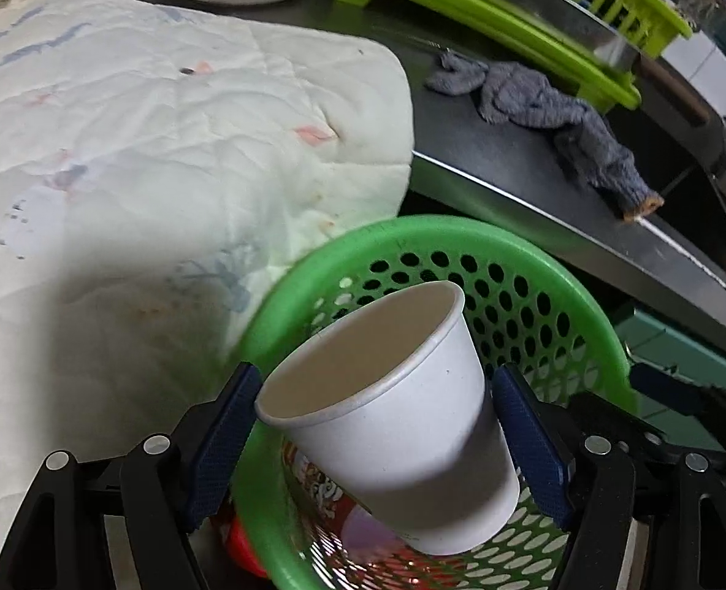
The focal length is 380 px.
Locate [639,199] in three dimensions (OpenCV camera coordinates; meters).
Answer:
(0.222, -0.074, 0.237)

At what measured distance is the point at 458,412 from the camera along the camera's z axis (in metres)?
0.10

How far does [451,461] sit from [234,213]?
0.422 ft

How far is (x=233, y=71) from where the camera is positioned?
0.19 m

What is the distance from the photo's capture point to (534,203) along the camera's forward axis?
0.23 meters

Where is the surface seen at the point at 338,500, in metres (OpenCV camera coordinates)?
(-0.018, 0.142, 0.235)

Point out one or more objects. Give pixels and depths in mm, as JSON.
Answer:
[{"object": "paper cup", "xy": [392, 413], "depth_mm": 86}, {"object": "red container", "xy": [326, 493], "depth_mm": 235}]

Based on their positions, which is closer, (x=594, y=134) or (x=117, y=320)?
(x=117, y=320)

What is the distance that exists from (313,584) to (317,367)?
0.333ft

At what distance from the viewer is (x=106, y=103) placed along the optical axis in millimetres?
154

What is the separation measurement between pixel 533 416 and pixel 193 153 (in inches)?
6.69

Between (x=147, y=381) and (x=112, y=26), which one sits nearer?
(x=147, y=381)

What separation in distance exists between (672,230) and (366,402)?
394 millimetres

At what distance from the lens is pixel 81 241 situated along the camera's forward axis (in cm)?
12.1

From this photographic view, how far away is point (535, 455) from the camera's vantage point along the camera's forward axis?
8.1 cm

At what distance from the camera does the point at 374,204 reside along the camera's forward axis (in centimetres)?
21.7

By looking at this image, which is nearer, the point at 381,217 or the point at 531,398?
the point at 531,398

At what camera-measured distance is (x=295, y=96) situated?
189mm
